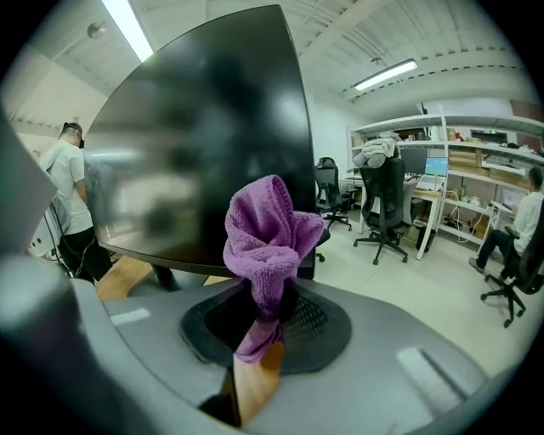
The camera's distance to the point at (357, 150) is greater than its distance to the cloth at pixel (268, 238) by 7.1 ft.
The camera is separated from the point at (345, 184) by 8.3 ft.
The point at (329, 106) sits 6.5 ft from the camera.
